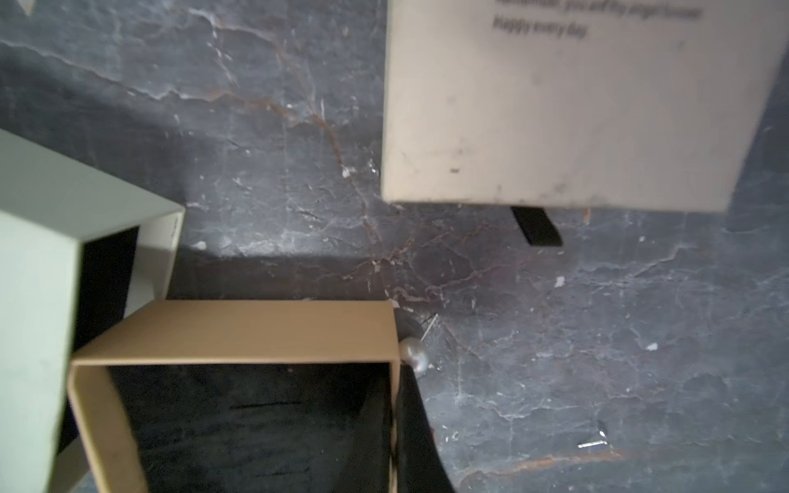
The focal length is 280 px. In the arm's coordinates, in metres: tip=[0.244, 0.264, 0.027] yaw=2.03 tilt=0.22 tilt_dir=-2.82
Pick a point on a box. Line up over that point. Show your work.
Box: pixel (176, 332)
Where the gripper would land: (388, 360)
Offset right in the image ≈ -0.065 m
Offset up in the image ≈ 0.026 m
Image right, in the arm's axes = (cos(yaw), sin(yaw)) = (cos(2.03), sin(2.03)) = (-0.443, 0.896)
Image up, in the arm's axes = (-sin(yaw), cos(yaw)) = (-0.896, -0.443)
Move = offset right * image right + offset up * image up = -0.065 * (-0.443, 0.896) + 0.026 * (-0.896, -0.443) = (0.005, -0.070) m
Goal = tip + move = (0.244, 0.264) + (0.005, -0.070) = (0.249, 0.194) m
Distance to move = sqrt(0.005^2 + (-0.070)^2) = 0.070 m
Lined up to begin with (within 0.02 m)? 0.070 >= 0.02, so no
